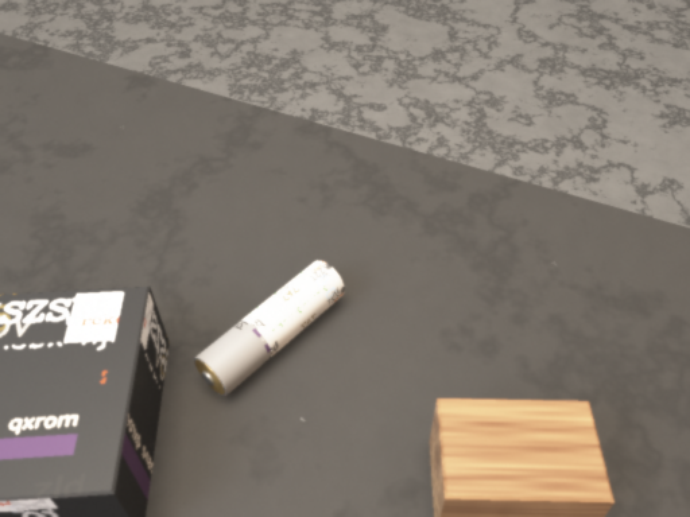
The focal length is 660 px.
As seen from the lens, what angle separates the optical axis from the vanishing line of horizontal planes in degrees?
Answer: 48
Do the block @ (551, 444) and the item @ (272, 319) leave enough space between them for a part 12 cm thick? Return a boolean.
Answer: false
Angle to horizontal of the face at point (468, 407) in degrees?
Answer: 2
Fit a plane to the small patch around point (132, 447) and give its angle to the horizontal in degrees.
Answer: 90
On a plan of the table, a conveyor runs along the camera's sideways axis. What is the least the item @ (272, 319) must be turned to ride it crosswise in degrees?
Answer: 43
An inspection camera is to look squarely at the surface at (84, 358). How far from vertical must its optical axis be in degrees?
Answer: 0
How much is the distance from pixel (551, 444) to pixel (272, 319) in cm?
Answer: 11
